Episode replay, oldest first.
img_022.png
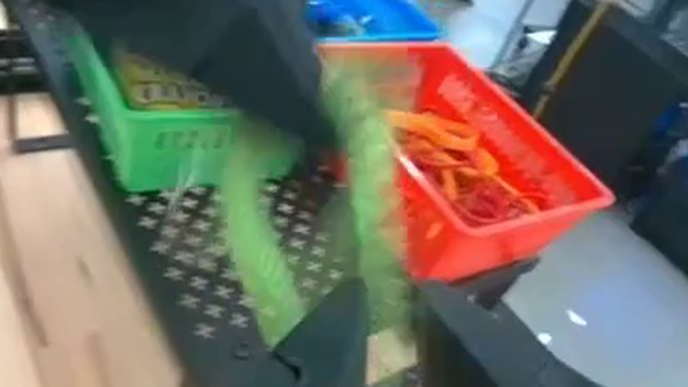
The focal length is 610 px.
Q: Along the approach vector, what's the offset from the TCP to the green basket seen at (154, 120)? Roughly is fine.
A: 6 inches
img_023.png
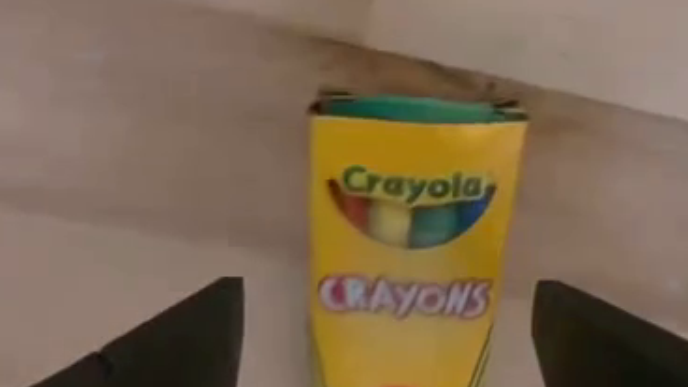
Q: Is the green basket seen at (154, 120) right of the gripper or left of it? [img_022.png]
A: Left
